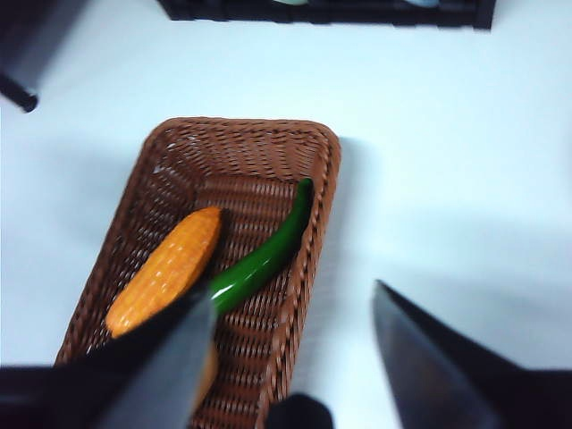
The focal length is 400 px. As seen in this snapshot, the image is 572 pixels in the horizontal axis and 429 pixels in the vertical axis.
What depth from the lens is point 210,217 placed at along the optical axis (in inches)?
14.27

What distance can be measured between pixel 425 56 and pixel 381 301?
0.371 meters

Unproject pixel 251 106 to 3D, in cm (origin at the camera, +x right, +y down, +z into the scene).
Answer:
(-4.8, -12.3, 46.3)

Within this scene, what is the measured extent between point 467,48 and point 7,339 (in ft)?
1.871

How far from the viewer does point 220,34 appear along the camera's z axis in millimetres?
528

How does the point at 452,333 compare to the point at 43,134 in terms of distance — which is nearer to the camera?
the point at 452,333

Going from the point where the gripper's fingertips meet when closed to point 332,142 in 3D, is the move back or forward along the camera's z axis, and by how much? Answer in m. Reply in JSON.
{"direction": "forward", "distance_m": 0.206}

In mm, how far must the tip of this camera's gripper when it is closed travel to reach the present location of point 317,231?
184

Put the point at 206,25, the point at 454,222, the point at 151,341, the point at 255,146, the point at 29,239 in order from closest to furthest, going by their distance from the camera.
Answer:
the point at 151,341
the point at 454,222
the point at 255,146
the point at 29,239
the point at 206,25

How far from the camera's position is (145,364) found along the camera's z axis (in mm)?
81

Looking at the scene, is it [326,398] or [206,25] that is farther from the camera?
[206,25]

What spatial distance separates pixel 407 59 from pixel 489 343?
28.8 centimetres

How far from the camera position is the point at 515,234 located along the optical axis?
326 millimetres

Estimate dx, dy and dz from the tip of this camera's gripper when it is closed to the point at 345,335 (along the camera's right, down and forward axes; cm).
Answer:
(4.2, 7.2, 21.1)

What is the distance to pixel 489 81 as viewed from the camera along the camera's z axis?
1.267 feet

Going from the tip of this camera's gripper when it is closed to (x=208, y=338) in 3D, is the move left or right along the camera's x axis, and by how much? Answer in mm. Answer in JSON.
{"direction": "left", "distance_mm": 26}

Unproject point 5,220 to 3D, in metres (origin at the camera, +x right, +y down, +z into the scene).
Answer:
(-0.363, 0.009, 0.510)

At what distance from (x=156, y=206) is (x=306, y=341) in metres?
0.192

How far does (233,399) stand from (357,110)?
296mm

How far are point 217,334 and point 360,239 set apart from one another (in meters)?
0.151

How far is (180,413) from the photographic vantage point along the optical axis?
0.336 ft

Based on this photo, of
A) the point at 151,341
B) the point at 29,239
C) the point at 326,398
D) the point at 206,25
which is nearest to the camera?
the point at 151,341

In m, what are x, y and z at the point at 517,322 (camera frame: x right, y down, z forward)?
(0.168, 0.081, 0.302)

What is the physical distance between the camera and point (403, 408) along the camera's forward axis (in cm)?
10.5

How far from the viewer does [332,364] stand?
12.94 inches

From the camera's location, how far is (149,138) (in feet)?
1.299

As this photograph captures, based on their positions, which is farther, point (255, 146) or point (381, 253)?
point (255, 146)
